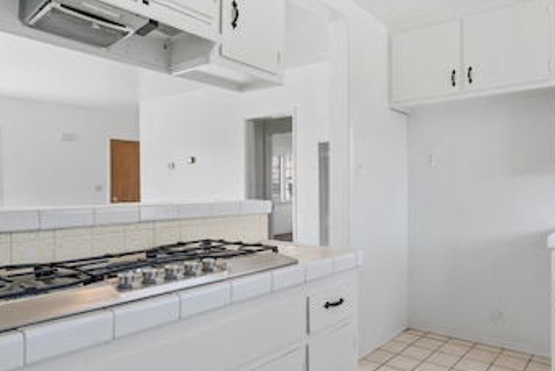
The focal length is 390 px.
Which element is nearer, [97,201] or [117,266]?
[117,266]

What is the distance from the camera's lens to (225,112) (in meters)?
4.88

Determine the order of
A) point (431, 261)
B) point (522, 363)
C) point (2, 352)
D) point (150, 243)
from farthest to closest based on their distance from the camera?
point (431, 261), point (522, 363), point (150, 243), point (2, 352)

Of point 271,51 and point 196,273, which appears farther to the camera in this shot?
point 271,51

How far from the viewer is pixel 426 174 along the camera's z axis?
10.2 feet

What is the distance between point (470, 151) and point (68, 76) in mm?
2792

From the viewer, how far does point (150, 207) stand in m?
1.70

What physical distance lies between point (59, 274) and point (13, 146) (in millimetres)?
2529

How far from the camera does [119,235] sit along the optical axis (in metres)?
1.62

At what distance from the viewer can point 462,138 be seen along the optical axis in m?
2.89

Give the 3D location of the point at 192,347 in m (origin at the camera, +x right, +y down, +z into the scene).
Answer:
(-0.20, 0.42, 1.10)

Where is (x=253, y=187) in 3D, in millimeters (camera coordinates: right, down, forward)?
(-198, 31, 4759)

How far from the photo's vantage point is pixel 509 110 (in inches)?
103

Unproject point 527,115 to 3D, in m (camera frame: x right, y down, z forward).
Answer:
(1.83, -0.51, 2.51)

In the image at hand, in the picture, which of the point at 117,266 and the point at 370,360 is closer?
the point at 117,266

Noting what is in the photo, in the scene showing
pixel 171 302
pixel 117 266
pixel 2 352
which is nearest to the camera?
pixel 2 352

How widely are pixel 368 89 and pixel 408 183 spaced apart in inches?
36.7

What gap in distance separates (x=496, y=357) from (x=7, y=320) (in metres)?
2.82

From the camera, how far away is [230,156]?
4842 millimetres

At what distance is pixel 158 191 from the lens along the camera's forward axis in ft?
18.6

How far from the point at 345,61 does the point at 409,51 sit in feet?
2.04

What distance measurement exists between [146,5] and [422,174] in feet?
7.93

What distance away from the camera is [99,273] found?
1222 millimetres
